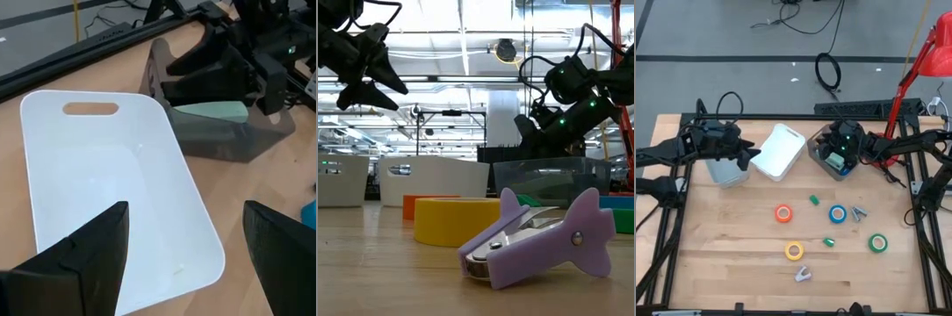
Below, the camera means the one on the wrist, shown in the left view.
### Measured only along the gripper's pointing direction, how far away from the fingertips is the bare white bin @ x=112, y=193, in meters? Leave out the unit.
0.190

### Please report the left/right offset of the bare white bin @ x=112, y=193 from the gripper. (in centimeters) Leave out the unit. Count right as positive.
-6.2

